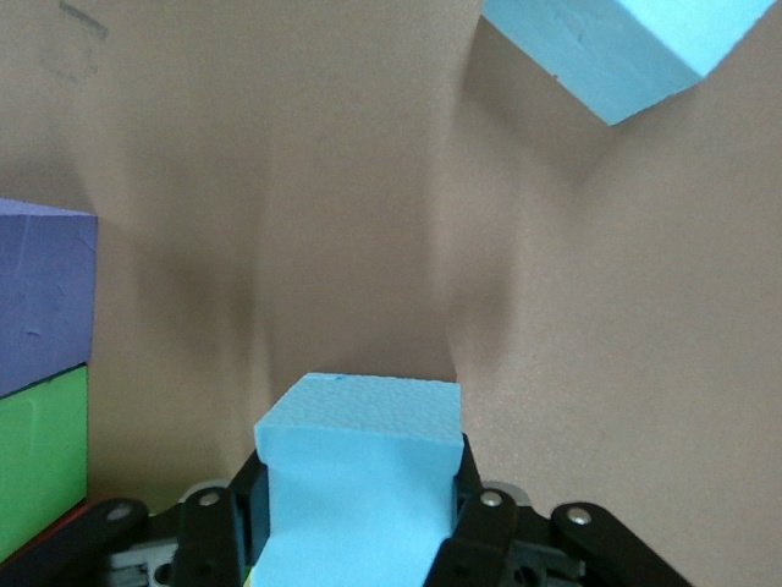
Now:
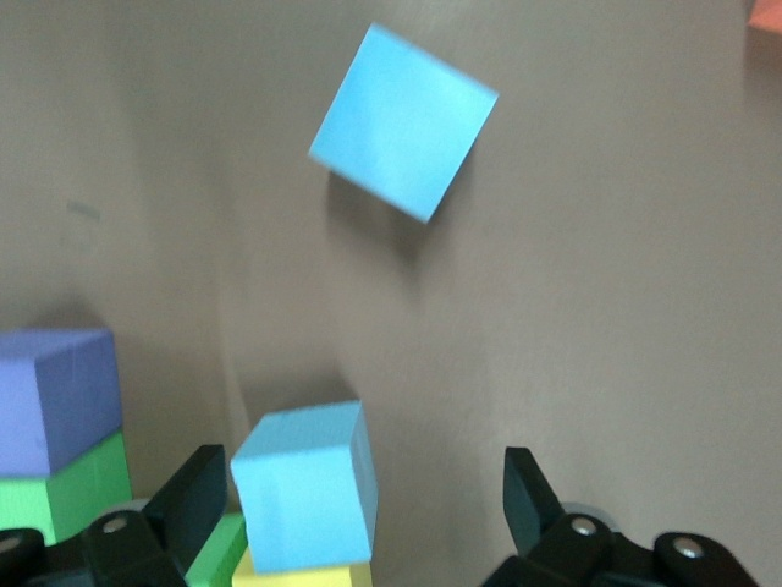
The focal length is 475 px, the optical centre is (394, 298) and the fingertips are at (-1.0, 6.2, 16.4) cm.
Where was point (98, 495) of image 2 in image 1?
[32, 459]
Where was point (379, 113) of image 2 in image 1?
out of view
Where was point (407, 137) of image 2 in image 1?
out of view
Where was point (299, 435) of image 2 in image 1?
[370, 410]
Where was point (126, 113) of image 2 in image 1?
out of view
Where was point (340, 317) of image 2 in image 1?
[448, 249]
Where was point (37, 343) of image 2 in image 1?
out of view
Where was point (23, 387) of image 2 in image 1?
out of view
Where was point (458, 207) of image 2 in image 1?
[668, 112]
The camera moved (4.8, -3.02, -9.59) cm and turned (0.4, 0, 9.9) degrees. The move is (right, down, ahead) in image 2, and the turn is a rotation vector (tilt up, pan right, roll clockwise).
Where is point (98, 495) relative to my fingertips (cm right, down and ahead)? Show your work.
Match in image 1: (32, 459)
Lens distortion: small
Corrected for the turn = (32, 459) rotated by (-0.4, 0, -9.9) degrees = (64, 523)
Shift in x = 64 - 98 = -34 px
Pixels from centre = 64 - 394 = -330 px
Depth = (focal length · move right - pixels from centre · move ahead) / shift = (475 · 4.8 - (-330) · (-9.59)) / (-34) = (2280 - 3164.7) / (-34) = -884.7 / (-34) = 26.0 cm
Right of the camera ≈ -16.5 cm
Down from the camera ≈ 10.9 cm
From the fingertips = (right, down, depth) - fingertips = (-16.5, 10.9, 26.0) - (-1.0, 6.2, 16.4) = (-15.5, 4.7, 9.6) cm
Between the fingers? no
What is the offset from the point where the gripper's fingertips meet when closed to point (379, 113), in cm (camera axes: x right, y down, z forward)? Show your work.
Match in image 1: out of view, so can't triangulate
Estimated depth ≈ 19.9 cm
Right of the camera = (x - centre x) · depth / focal length = (379 - 394) · 19.9 / 475 = -0.6 cm
Down from the camera = (y - centre y) · depth / focal length = (113 - 298) · 19.9 / 475 = -7.8 cm
From the fingertips = (right, down, depth) - fingertips = (-0.6, -7.8, 19.9) - (-1.0, 6.2, 16.4) = (0.4, -14.0, 3.5) cm
Between the fingers? no
